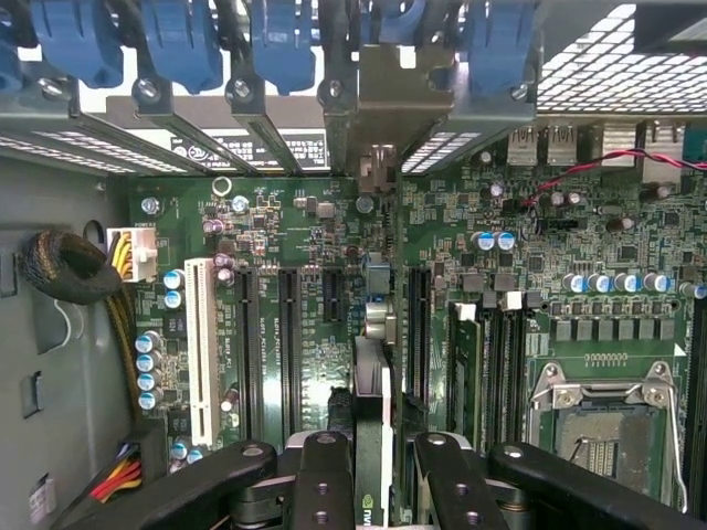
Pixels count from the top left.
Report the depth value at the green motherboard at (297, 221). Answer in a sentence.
The camera is 20.5 centimeters from the green motherboard at (297, 221).
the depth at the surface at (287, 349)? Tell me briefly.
Around 21.0 centimeters.
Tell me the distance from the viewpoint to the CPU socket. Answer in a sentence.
It's 21.7 centimeters away.
